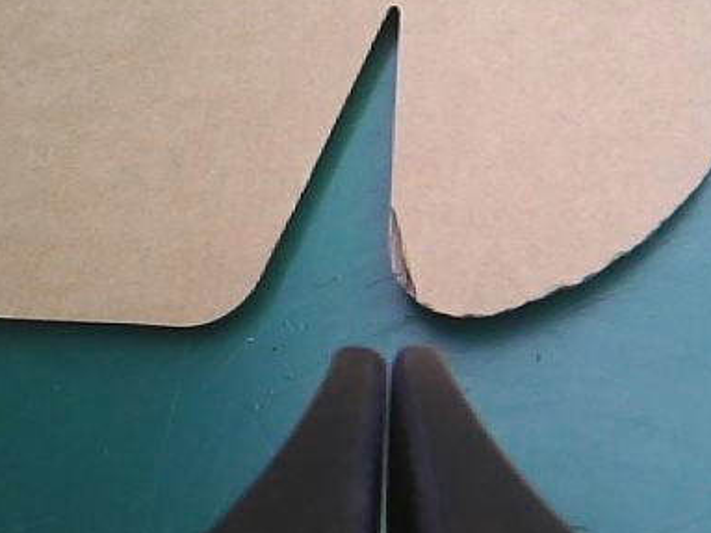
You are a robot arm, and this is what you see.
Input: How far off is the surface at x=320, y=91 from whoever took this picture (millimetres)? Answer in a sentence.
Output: The distance from the camera to the surface at x=320, y=91 is 248 millimetres.
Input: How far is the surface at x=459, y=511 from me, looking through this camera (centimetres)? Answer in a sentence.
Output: The surface at x=459, y=511 sits 8.3 centimetres from the camera.
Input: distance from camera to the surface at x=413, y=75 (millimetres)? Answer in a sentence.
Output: The surface at x=413, y=75 has a depth from the camera of 247 millimetres.
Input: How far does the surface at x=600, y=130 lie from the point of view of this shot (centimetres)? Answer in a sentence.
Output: From where the picture was taken, the surface at x=600, y=130 is about 23.5 centimetres away.
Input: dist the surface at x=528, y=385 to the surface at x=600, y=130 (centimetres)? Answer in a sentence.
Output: The surface at x=528, y=385 and the surface at x=600, y=130 sit about 6.9 centimetres from each other.
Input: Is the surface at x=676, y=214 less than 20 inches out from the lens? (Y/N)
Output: Y
